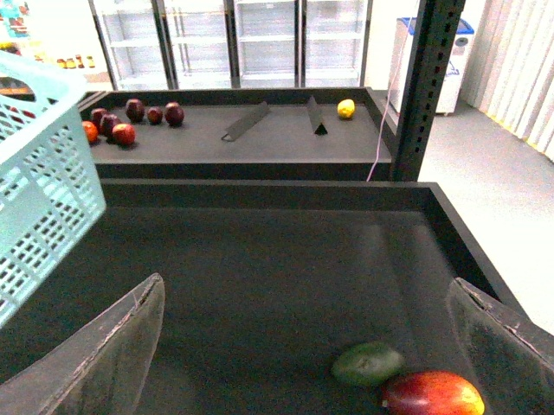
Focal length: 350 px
Measured point to point, the dark post at <429, 86> and the dark green oval fruit at <369, 362> are 56.3 cm apart.
Seen from the camera, the basket at <42, 199> lies at a depth of 34.1 cm.
Comparing the lemon at <346, 109> and the dark post at <429, 86>, the smaller distance from the camera belongs to the dark post.
Tip to tip, the dark green oval fruit at <369, 362> measures about 8.6 cm.
